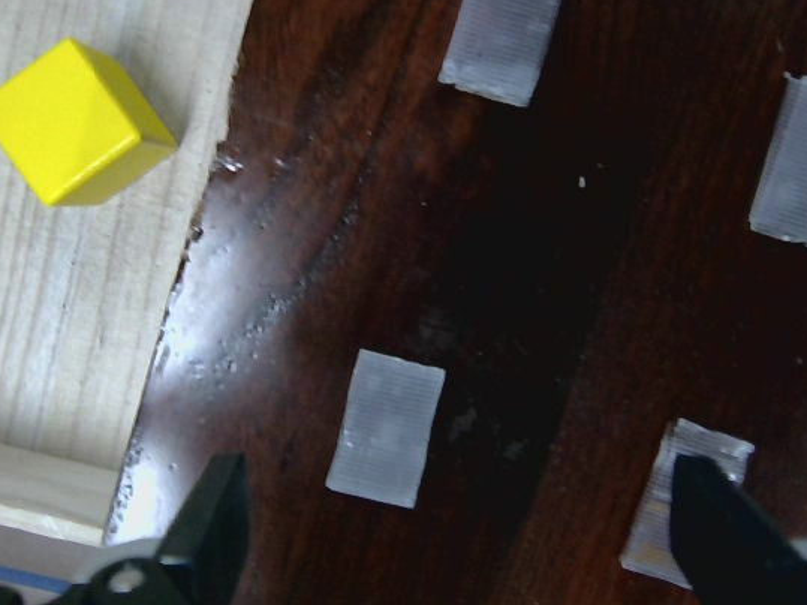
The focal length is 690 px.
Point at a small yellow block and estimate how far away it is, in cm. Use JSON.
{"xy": [72, 120], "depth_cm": 27.4}
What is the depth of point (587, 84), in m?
0.246
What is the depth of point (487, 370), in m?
0.250
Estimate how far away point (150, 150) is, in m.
0.296
